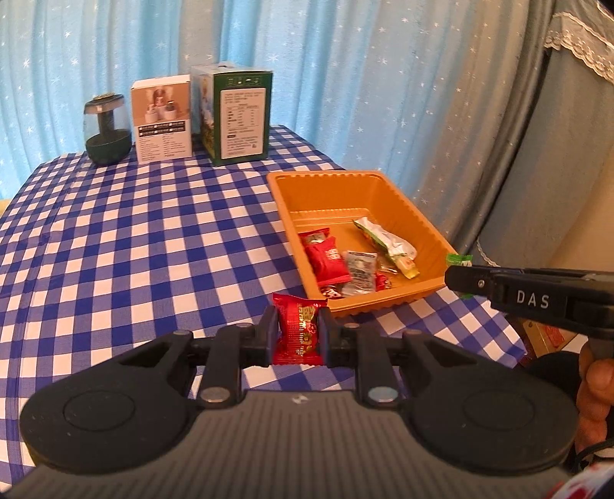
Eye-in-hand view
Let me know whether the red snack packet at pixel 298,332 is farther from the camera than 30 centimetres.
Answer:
No.
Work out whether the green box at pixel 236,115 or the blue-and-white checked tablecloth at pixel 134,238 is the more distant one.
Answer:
The green box.
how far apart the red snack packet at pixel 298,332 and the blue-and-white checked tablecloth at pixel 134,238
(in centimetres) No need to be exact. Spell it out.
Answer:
Thirty-six centimetres.
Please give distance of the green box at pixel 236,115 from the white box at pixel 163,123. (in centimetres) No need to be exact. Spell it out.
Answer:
Seventeen centimetres.
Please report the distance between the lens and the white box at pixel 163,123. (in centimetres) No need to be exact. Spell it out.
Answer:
Fifty-four centimetres.
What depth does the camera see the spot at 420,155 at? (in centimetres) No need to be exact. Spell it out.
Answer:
One hundred nine centimetres.
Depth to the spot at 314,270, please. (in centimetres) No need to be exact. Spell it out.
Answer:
Thirty-five centimetres.
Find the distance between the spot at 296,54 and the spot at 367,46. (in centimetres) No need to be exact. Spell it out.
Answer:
Twenty-four centimetres.
